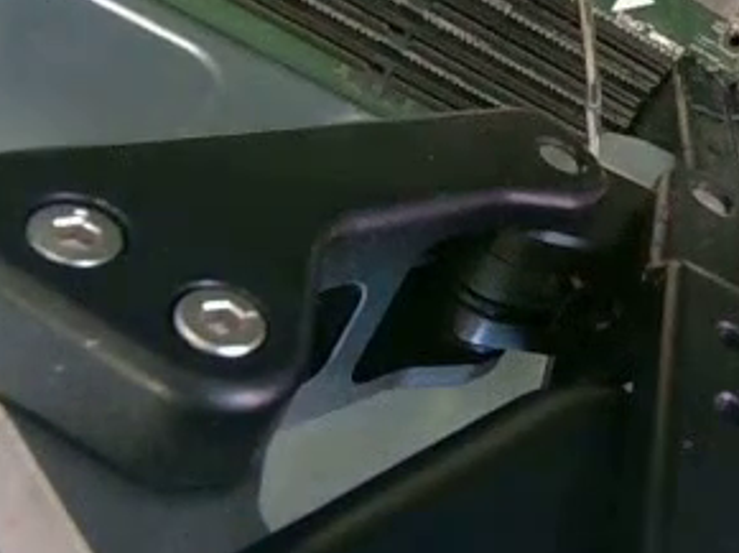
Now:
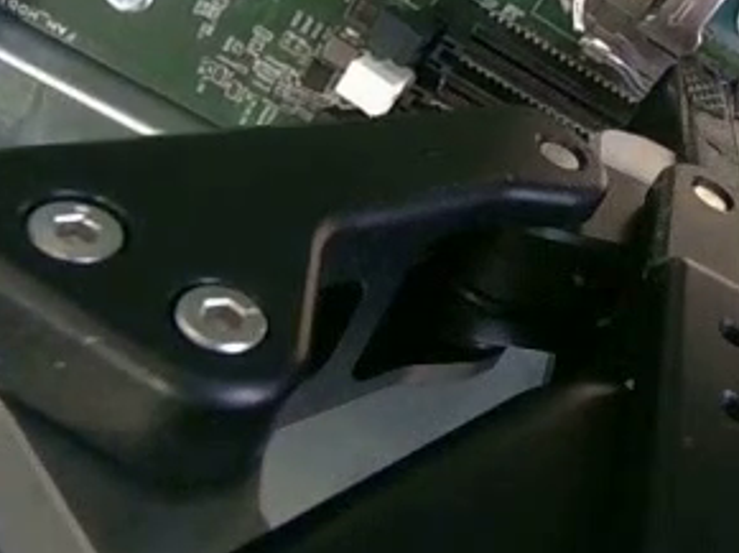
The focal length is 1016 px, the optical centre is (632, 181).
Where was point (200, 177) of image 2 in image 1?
on the gripper
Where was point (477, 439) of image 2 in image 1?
on the gripper
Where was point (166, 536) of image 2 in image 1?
on the gripper
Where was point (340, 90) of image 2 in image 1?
out of view
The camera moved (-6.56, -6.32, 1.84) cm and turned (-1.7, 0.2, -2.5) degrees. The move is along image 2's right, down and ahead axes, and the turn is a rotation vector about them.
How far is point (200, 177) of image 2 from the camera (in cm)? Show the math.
Same point in image 1: it moves with the camera, so can't triangulate
Estimated depth: about 8.2 cm
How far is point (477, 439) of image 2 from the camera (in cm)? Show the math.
Same point in image 1: it moves with the camera, so can't triangulate
Estimated depth: about 7.6 cm
